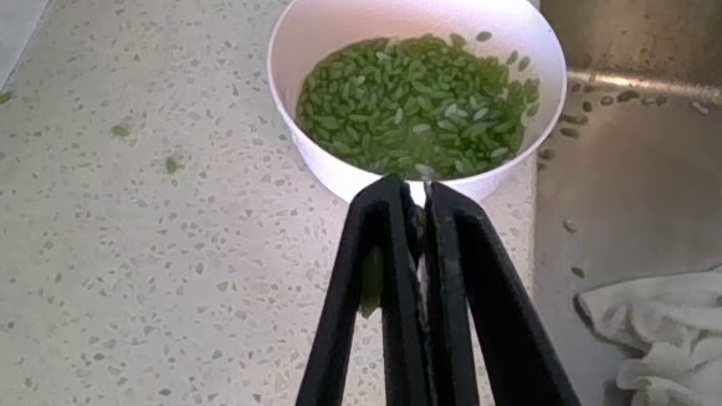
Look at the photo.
In this picture, how far from the camera is the small pale bowl at (415, 39)?
Options: 19 cm | 39 cm
39 cm
Which one is more in the foreground, the spot at pixel (30, 366) or the spot at pixel (395, 54)?
Options: the spot at pixel (30, 366) | the spot at pixel (395, 54)
the spot at pixel (30, 366)
How far is the small pale bowl at (415, 39) away from the spot at pixel (136, 358)?
Options: 31 cm | 19 cm
19 cm
